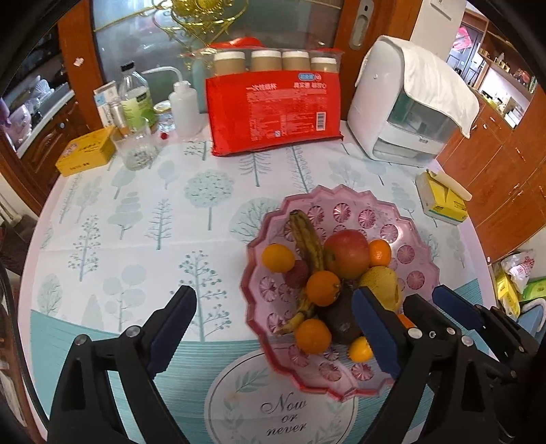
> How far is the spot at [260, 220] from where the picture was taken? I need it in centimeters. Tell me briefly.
Somewhere near 32.5 centimeters.
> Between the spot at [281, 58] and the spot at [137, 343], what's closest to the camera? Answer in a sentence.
The spot at [137, 343] is in front.
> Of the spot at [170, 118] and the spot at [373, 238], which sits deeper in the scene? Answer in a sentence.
The spot at [170, 118] is further.
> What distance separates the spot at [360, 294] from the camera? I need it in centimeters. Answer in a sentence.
The camera is 10.2 centimeters from the spot at [360, 294].
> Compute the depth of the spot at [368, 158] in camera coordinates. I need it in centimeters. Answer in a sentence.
It's roughly 43.9 centimeters from the lens.
